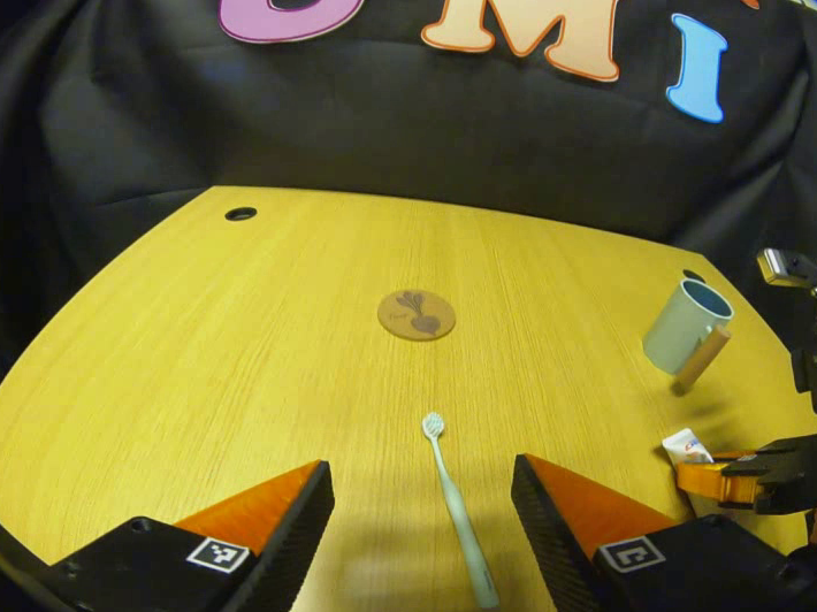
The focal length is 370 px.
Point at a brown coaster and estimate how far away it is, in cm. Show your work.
Pixel: (417, 313)
Opposite edges: (378, 315), (455, 315)
Apparent size = 455 - 378 = 77 px
True size ≈ 8.4 cm
Depth = focal length × true size / apparent size = 370 × 8.4 / 77 = 40.4 cm
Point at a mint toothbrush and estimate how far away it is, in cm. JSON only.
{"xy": [456, 505], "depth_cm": 22.4}
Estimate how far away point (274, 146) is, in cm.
55.6
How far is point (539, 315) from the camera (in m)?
0.428
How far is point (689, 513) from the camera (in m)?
0.219
